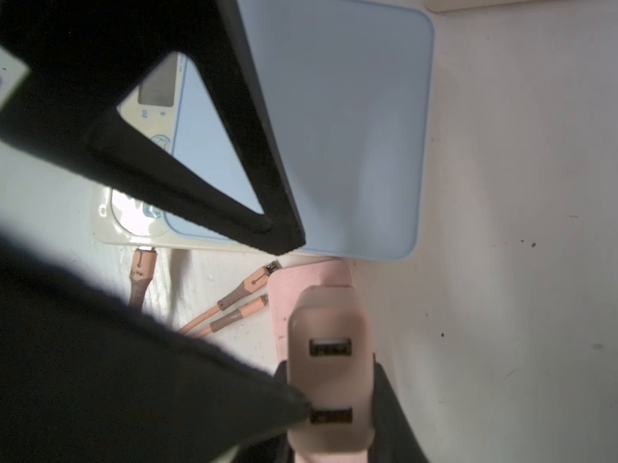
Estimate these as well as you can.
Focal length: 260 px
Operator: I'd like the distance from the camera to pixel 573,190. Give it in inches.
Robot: approximately 6.2 inches
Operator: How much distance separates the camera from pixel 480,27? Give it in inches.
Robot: approximately 6.4 inches
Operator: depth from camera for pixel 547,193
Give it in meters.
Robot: approximately 0.158 meters
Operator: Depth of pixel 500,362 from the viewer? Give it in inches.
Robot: approximately 6.1 inches
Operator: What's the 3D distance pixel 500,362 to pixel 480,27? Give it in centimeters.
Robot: approximately 20.5 centimeters
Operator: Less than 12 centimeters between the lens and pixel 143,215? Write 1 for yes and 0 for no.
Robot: 0
